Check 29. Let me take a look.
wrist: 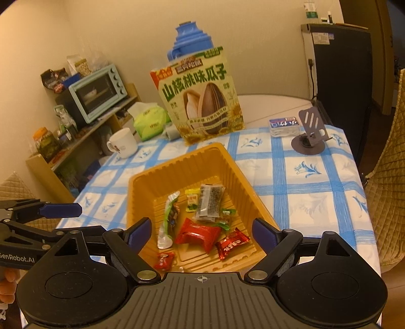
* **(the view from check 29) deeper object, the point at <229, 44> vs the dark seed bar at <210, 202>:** point at <229, 44>
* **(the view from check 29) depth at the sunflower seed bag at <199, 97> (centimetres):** 47
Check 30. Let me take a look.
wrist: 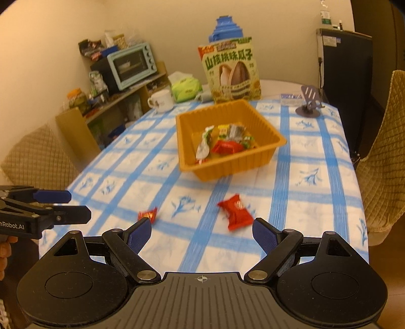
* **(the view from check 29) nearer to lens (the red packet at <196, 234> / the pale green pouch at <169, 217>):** red packet
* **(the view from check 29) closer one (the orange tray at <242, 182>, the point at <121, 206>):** orange tray at <242, 182>
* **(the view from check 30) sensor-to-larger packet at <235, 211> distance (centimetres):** 30
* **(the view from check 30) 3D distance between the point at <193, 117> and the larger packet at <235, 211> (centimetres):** 35
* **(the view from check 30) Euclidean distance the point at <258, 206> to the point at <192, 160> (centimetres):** 18
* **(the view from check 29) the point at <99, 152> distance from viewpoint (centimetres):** 138
